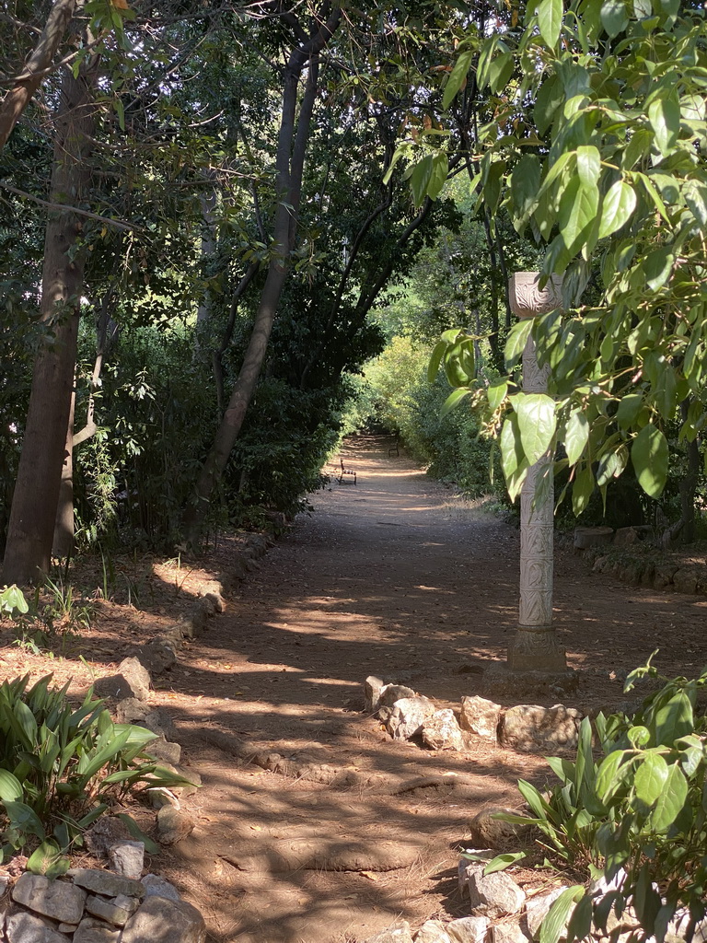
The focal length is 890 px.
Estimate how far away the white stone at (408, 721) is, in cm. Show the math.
Opposite edges: (391, 712), (435, 712)
Physical size ≈ 23.8 cm
Size in pixels = 435 − 391 = 44 px
Depth = focal length × physical size ÷ size in pixels = 890 × 23.8 ÷ 44 = 481.4 cm
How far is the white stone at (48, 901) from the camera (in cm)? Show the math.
Opposite edges: (13, 886), (84, 909)
Physical size ≈ 24.0 cm
Size in pixels = √((84 − 13)² + (909 − 886)²) = 75 px
Depth = focal length × physical size ÷ size in pixels = 890 × 24.0 ÷ 75 = 284.8 cm
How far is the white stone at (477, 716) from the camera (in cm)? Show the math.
Opposite edges: (480, 696), (480, 739)
Physical size ≈ 22.5 cm
Size in pixels = 739 − 696 = 43 px
Depth = focal length × physical size ÷ size in pixels = 890 × 22.5 ÷ 43 = 465.7 cm
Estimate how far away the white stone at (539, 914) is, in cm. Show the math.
Opposite edges: (564, 885), (532, 939)
Physical size ≈ 19.1 cm
Size in pixels = √((564 − 532)² + (939 − 885)²) = 63 px
Depth = focal length × physical size ÷ size in pixels = 890 × 19.1 ÷ 63 = 269.8 cm
